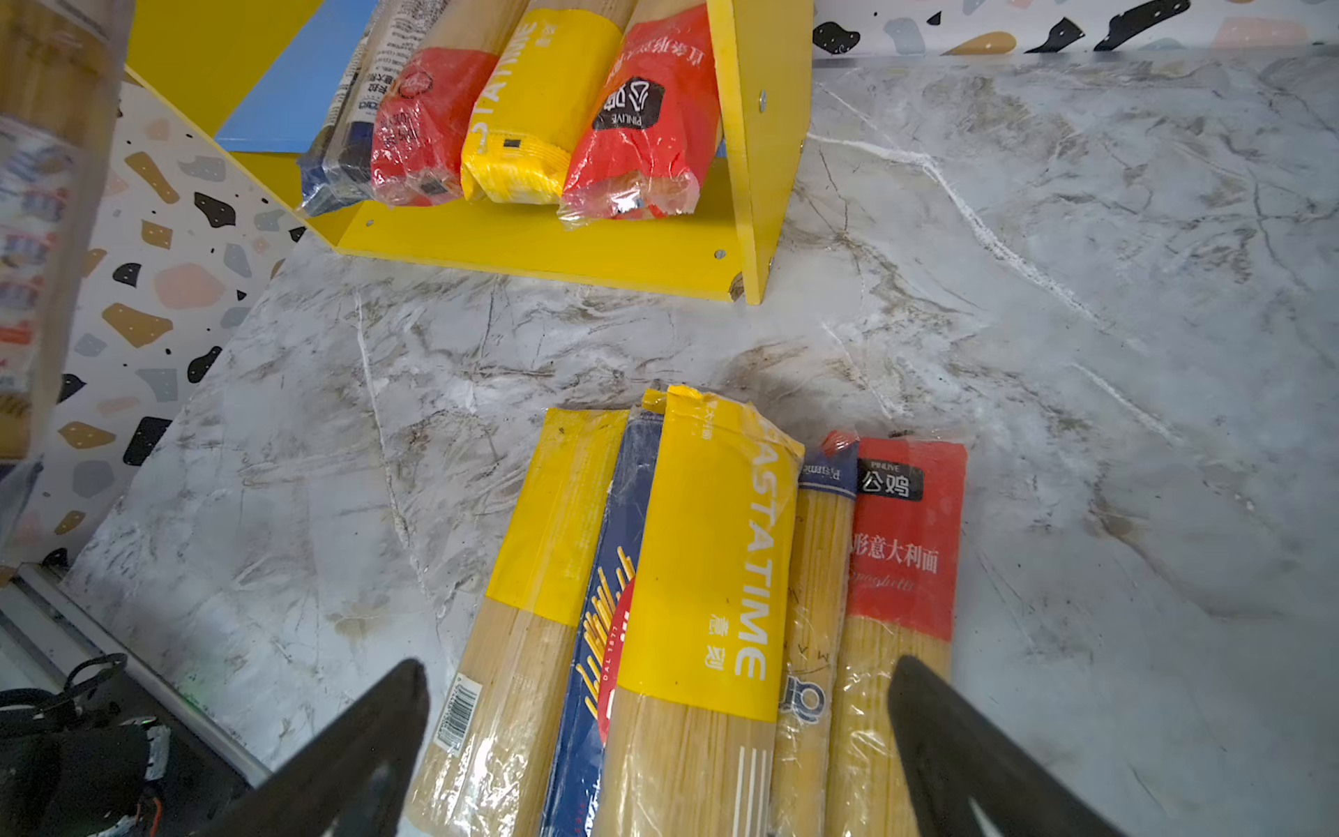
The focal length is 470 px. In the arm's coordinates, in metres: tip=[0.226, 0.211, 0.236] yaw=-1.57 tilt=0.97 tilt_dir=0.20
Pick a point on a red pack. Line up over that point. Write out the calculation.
Red pack: pixel (913, 475)
Where the gripper would land: (741, 673)
Offset right in the image ~ 0.103 m
Offset up in the image ~ 0.095 m
Image right, in the arm's axes = (cos(yaw), sin(yaw)) = (cos(-1.57), sin(-1.57)) = (0.001, -1.000)
Image up, in the arm's axes = (-sin(yaw), cos(yaw)) = (1.000, 0.001)
Move = offset right * image right + offset up * image up = 0.103 * (0.001, -1.000) + 0.095 * (1.000, 0.001) = (0.095, -0.103) m
Target = tip + move = (0.226, 0.211) + (0.095, -0.103) = (0.321, 0.108) m
Distance to move = sqrt(0.095**2 + (-0.103)**2) = 0.140 m
Lined up to begin with (within 0.02 m)? 0.140 >= 0.02, so no
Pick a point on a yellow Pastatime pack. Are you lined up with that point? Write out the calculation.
Yellow Pastatime pack: pixel (708, 600)
Where the gripper would land: (741, 673)
Offset right in the image ~ -0.013 m
Offset up in the image ~ 0.030 m
Image right, in the arm's axes = (cos(yaw), sin(yaw)) = (cos(-1.57), sin(-1.57)) = (0.001, -1.000)
Image up, in the arm's axes = (-sin(yaw), cos(yaw)) = (1.000, 0.001)
Move = offset right * image right + offset up * image up = -0.013 * (0.001, -1.000) + 0.030 * (1.000, 0.001) = (0.030, 0.013) m
Target = tip + move = (0.226, 0.211) + (0.030, 0.013) = (0.256, 0.224) m
Distance to move = sqrt(0.030**2 + 0.013**2) = 0.033 m
Lined up (within 0.02 m)? 0.033 >= 0.02, so no
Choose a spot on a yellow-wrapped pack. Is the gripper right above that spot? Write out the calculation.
Yellow-wrapped pack: pixel (476, 794)
Where the gripper would land: (741, 673)
Offset right in the image ~ -0.166 m
Offset up in the image ~ -0.059 m
Image right, in the arm's axes = (cos(yaw), sin(yaw)) = (cos(-1.57), sin(-1.57)) = (0.001, -1.000)
Image up, in the arm's axes = (-sin(yaw), cos(yaw)) = (1.000, 0.001)
Move = offset right * image right + offset up * image up = -0.166 * (0.001, -1.000) + (-0.059) * (1.000, 0.001) = (-0.059, 0.166) m
Target = tip + move = (0.226, 0.211) + (-0.059, 0.166) = (0.167, 0.377) m
Distance to move = sqrt((-0.059)**2 + 0.166**2) = 0.176 m
Lined up (within 0.02 m)? 0.176 >= 0.02, so no
